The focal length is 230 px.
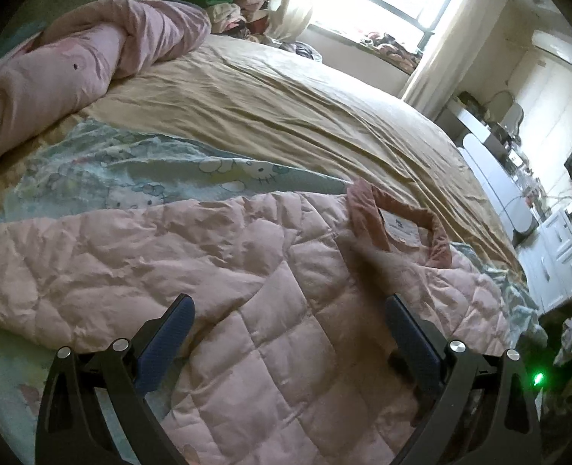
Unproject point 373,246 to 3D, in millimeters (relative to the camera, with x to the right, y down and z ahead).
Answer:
(121, 20, 307)

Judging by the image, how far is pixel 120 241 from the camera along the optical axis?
0.196 m

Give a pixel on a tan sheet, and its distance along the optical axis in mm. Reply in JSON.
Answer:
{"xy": [288, 105], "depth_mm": 566}

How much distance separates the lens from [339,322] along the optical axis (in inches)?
9.00

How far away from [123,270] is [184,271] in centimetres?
6.3

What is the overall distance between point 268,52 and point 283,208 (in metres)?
1.162

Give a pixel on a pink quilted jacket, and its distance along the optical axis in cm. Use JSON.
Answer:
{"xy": [288, 294], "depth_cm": 22.6}

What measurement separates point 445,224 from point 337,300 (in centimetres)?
39.8

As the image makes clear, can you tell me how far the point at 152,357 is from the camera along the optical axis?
6.5 centimetres

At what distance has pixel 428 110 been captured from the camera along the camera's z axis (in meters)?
1.969

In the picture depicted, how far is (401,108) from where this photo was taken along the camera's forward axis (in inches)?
40.13

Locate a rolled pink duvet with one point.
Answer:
(80, 67)

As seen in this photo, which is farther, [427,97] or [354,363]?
[427,97]

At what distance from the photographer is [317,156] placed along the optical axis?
0.444 meters

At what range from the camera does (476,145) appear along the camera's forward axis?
1442mm

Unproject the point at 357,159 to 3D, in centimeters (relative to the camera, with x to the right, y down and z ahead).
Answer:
(16.2, -16.7, 49.5)

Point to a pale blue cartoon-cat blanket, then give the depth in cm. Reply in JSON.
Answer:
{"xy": [156, 177], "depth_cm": 30.3}

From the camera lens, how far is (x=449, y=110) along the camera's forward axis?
187.7 cm

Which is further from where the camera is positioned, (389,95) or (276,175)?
(389,95)

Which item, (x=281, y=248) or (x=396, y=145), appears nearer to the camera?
(x=281, y=248)

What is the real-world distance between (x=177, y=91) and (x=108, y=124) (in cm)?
20.8
